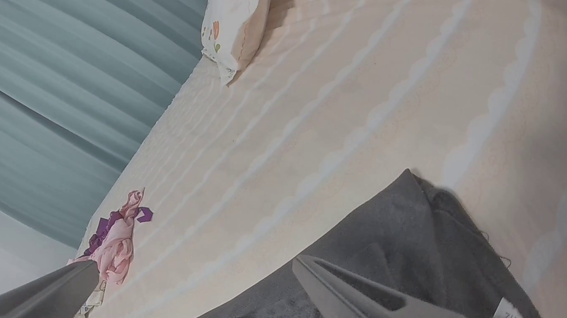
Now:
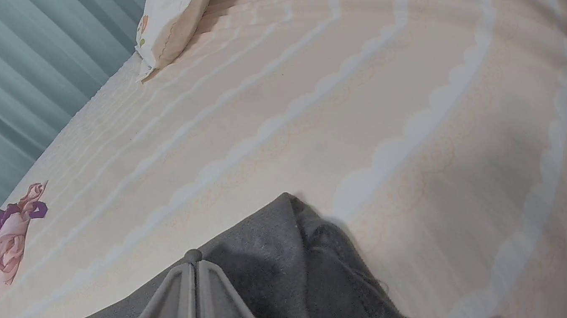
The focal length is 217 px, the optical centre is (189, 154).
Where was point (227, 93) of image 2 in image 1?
[326, 86]
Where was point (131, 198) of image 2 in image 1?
[252, 193]
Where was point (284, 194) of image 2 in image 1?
[407, 170]
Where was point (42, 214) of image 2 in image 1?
[148, 218]
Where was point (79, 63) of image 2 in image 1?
[149, 76]
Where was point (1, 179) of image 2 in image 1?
[90, 191]
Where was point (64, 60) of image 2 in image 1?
[134, 75]
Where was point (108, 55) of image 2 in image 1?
[177, 63]
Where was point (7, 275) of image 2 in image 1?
[119, 276]
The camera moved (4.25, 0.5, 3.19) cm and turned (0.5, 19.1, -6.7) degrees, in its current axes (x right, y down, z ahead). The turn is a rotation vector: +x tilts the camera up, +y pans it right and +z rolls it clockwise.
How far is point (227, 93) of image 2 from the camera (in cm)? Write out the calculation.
In image 1: (326, 86)
Lens distortion: too large to triangulate
Depth ≈ 22.3 cm
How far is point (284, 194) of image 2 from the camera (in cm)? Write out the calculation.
In image 1: (407, 170)
Lens distortion: too large to triangulate
Depth ≈ 10.1 cm
